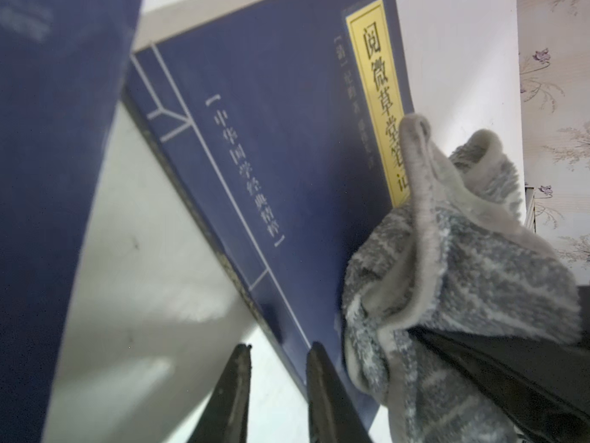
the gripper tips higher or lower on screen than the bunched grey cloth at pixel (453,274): lower
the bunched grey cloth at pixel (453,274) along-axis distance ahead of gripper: 0.03 m
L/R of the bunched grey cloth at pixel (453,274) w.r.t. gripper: right
